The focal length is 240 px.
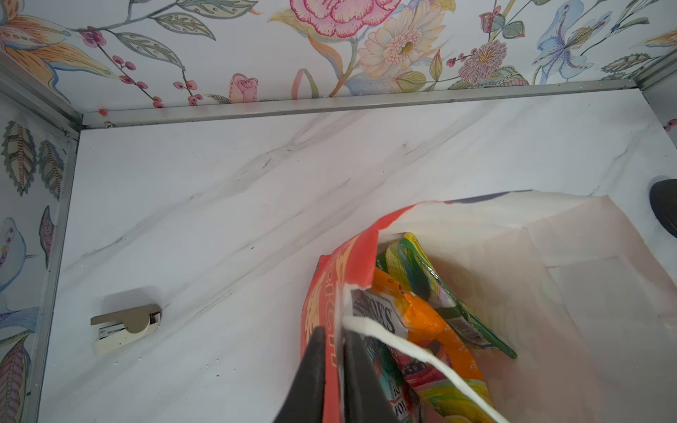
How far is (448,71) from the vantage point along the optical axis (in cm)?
45.1

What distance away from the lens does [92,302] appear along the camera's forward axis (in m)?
0.293

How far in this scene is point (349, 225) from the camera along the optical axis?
0.360m

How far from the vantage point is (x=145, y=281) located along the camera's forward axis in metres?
0.307

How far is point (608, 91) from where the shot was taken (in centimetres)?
51.9

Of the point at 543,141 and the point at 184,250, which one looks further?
the point at 543,141

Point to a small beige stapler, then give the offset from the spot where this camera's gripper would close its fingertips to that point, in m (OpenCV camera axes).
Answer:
(127, 328), offset (-0.236, 0.079, 0.174)

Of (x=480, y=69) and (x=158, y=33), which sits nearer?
(x=158, y=33)

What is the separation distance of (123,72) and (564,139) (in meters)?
0.760

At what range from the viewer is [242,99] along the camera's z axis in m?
0.411

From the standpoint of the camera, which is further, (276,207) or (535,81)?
(535,81)

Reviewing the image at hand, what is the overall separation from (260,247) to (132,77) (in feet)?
0.972

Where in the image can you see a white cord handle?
(410,348)

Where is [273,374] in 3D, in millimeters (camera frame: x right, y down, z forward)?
(-76, 195, 294)

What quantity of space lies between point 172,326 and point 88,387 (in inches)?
3.82

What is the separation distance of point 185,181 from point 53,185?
212 mm

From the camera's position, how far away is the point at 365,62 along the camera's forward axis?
39.6 centimetres

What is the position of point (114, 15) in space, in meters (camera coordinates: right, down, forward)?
(-0.257, -0.208, 0.276)

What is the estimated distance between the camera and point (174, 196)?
1.122 feet
